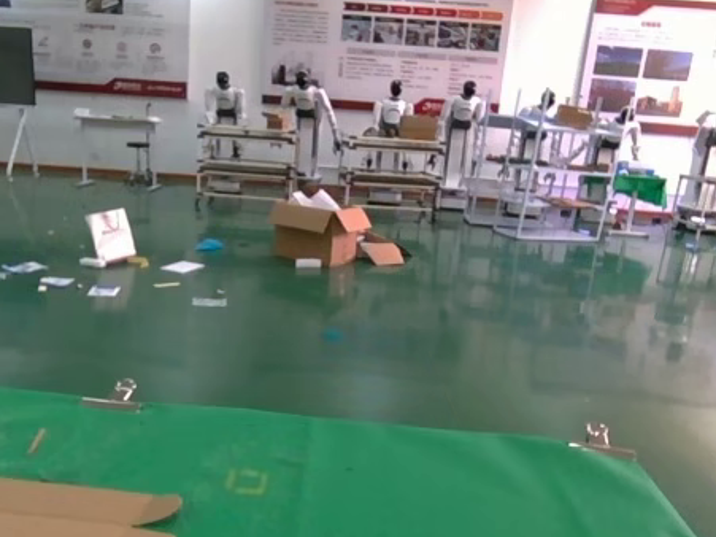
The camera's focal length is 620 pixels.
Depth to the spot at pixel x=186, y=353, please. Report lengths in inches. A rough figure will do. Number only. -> 112
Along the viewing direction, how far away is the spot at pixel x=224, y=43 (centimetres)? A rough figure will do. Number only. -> 713
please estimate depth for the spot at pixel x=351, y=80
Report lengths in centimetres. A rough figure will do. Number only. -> 729
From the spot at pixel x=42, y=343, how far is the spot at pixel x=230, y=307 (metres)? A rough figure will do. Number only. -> 1.08
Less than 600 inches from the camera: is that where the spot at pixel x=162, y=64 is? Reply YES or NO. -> YES
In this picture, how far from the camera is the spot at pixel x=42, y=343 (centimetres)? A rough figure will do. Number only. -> 273
